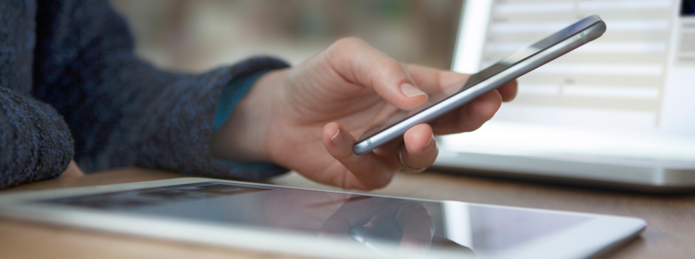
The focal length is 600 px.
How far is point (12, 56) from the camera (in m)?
0.337
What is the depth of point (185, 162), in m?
0.394
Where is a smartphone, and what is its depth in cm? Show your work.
Pixel: (484, 82)
Edge pixels: (352, 149), (602, 21)
Size in the image = sqrt((602 - 352)^2 + (149 - 21)^2) = 281 px
Physical size ≈ 13.2 cm
Depth = focal length * physical size / size in the image = 600 * 13.2 / 281 = 28.2 cm
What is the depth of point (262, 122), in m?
0.415
